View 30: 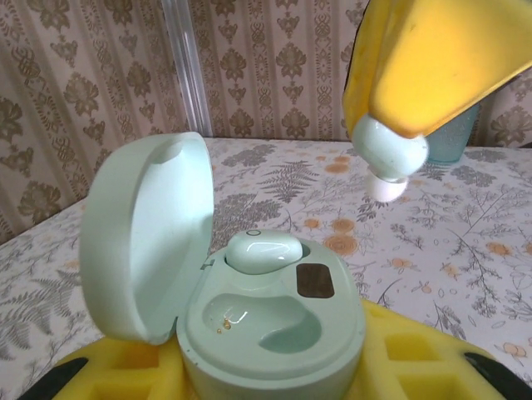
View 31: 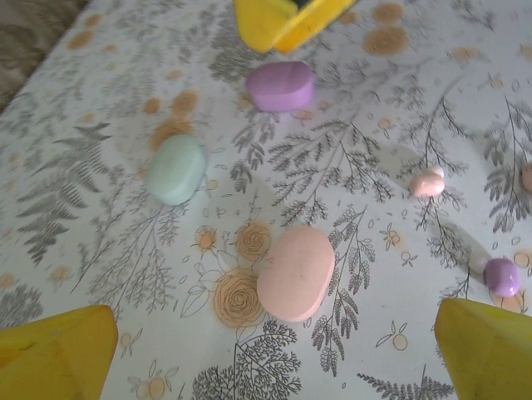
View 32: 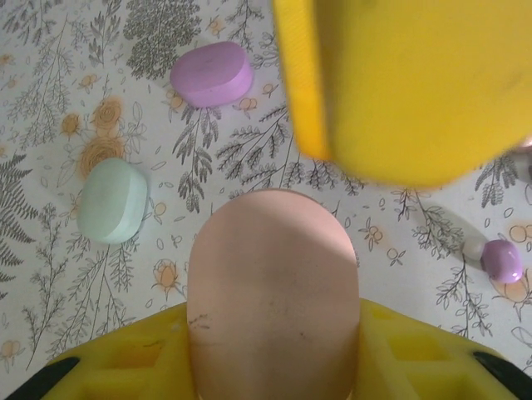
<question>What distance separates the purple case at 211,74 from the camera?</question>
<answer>0.225m.</answer>
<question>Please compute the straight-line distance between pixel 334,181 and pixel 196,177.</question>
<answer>They're about 0.097m apart.</answer>
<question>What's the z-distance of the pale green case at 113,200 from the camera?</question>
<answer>The pale green case at 113,200 sits about 0.216m away.</answer>
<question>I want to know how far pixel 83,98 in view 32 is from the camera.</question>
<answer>0.293m or so.</answer>
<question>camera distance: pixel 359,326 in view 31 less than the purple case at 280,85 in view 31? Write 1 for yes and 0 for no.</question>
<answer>1</answer>
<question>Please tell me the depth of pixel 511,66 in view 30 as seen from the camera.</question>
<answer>The depth is 0.071m.</answer>
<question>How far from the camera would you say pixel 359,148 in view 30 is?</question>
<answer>The camera is 0.090m from pixel 359,148 in view 30.</answer>
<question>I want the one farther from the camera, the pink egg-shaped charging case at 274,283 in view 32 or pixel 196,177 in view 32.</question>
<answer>I think pixel 196,177 in view 32.</answer>
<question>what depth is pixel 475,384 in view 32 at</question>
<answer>About 0.052m.</answer>
